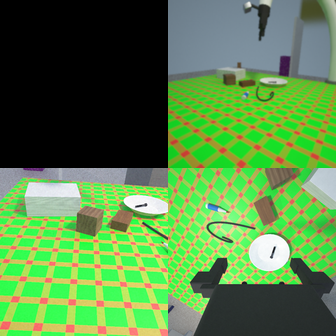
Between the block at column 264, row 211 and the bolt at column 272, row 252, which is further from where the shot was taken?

The bolt is farther.

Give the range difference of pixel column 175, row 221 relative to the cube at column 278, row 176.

It's 0.142 metres farther away.

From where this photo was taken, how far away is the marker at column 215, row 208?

I'd say 0.348 metres.

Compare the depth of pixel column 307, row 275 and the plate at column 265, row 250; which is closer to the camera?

Pixel column 307, row 275.

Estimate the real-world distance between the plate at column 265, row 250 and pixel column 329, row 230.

They're about 0.243 metres apart.

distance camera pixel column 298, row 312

The camera is 0.061 metres from pixel column 298, row 312.

